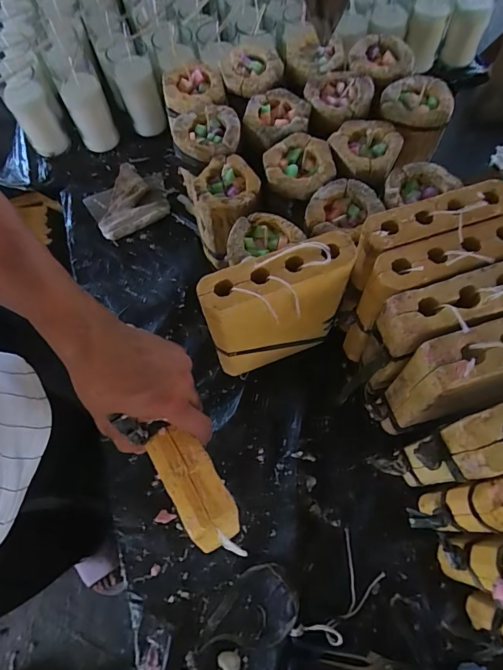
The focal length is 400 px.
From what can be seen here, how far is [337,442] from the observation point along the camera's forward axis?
51.5 cm

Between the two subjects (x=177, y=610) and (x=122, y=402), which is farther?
(x=177, y=610)

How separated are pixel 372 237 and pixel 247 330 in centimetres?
16.1

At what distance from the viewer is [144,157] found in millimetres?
711

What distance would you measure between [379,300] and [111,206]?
0.48 metres

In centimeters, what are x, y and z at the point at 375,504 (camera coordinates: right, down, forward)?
(15.0, 20.5, 48.7)

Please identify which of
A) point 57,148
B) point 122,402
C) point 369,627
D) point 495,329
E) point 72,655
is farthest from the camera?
point 72,655

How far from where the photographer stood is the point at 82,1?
2.230 feet

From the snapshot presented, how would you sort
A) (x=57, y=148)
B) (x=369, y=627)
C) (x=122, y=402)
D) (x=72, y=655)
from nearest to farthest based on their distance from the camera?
(x=122, y=402) < (x=369, y=627) < (x=57, y=148) < (x=72, y=655)

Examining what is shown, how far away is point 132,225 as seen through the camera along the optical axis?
0.65 meters

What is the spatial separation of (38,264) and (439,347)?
0.34m

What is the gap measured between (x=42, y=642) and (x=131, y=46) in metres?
1.36

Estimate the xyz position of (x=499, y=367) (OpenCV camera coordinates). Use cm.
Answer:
(21.2, 2.8, 34.5)

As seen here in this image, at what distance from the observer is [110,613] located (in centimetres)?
107.2

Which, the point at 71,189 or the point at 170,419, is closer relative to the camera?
the point at 170,419

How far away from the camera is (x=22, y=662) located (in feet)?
3.30

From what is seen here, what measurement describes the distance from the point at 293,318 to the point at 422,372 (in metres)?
0.15

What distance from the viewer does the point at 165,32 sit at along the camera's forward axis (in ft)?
2.15

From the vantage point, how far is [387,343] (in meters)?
0.41

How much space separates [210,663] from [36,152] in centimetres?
79.4

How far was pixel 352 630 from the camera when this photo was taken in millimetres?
439

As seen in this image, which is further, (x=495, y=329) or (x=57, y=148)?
(x=57, y=148)

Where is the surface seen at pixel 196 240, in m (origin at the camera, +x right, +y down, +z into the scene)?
(-0.089, -0.154, 0.657)
